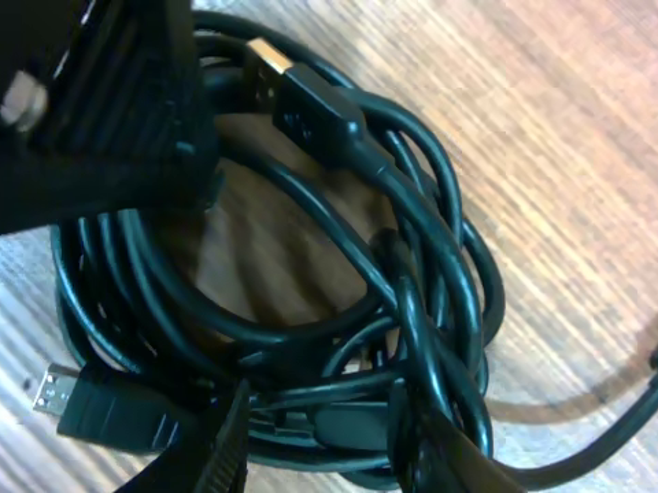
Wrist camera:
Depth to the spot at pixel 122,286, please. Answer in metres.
0.125 metres

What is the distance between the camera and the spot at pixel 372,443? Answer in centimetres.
12.5 centimetres

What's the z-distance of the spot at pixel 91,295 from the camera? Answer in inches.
5.0 inches

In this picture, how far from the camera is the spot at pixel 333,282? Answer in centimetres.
14.3 centimetres

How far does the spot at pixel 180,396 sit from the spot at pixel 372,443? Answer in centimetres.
5.6 centimetres

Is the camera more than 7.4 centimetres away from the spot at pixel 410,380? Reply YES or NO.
YES

